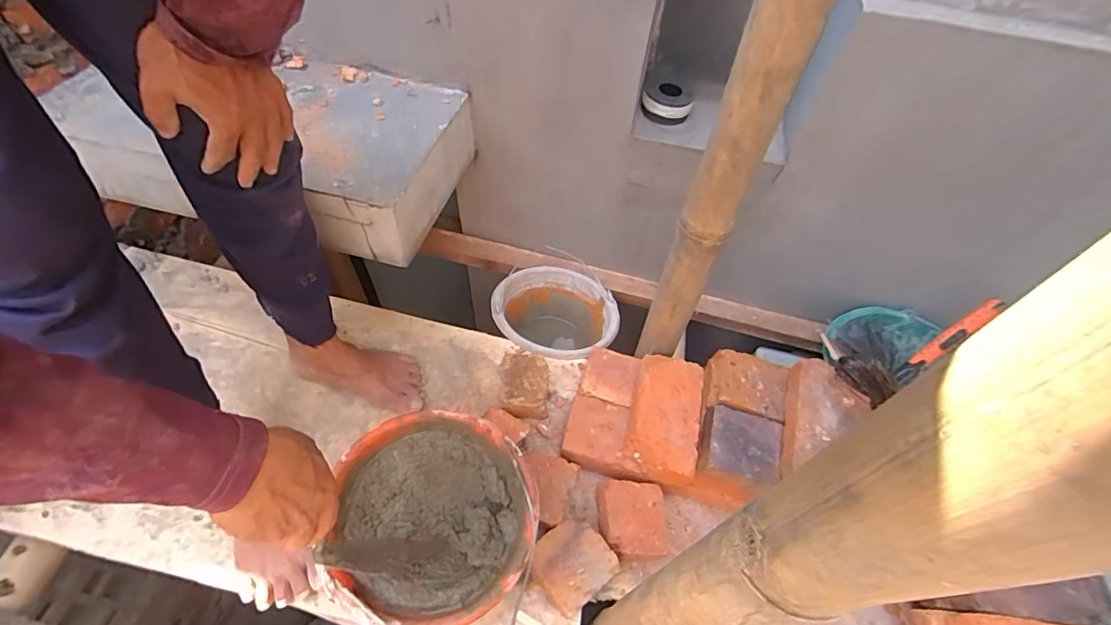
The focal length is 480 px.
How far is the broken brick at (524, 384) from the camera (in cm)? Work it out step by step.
Endpoints: (524, 350), (524, 418)
Actual size ≈ 11.4 cm
Size in the image = 418 - 350 = 68 px
Depth = focal length × actual size / size in the image = 480 × 11.4 / 68 = 80.5 cm
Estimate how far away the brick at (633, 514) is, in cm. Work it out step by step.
Endpoints: (631, 480), (631, 560)
Actual size ≈ 11.4 cm
Size in the image = 560 - 480 = 80 px
Depth = focal length × actual size / size in the image = 480 × 11.4 / 80 = 68.4 cm
